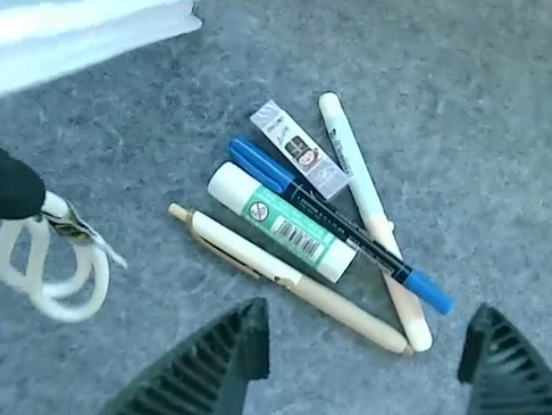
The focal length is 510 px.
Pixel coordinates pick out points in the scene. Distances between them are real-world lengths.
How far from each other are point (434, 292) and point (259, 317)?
0.490 ft

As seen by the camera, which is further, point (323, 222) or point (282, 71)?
point (282, 71)

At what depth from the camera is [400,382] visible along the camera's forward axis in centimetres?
25.6

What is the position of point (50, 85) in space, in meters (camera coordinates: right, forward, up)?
(-0.123, 0.290, 0.066)

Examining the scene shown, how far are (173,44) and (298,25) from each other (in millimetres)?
72

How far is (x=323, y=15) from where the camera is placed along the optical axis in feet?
0.97

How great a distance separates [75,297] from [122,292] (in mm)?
23

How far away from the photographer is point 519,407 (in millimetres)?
87

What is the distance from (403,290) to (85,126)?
0.623ft

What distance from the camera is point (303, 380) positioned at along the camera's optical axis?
257mm

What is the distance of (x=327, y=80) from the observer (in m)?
0.29

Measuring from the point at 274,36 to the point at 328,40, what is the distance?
31mm

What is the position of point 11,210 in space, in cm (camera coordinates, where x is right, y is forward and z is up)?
(-8.1, 16.4, -0.1)

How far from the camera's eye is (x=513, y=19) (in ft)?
0.97

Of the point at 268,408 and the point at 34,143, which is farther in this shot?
the point at 34,143

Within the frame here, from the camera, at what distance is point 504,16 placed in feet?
0.97

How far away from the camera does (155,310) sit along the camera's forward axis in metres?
0.27

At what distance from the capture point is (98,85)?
28.9 cm

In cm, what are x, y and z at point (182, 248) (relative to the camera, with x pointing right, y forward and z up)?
(-4.9, 27.1, -2.1)

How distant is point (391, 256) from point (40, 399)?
0.608 ft

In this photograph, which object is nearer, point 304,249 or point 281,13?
point 304,249
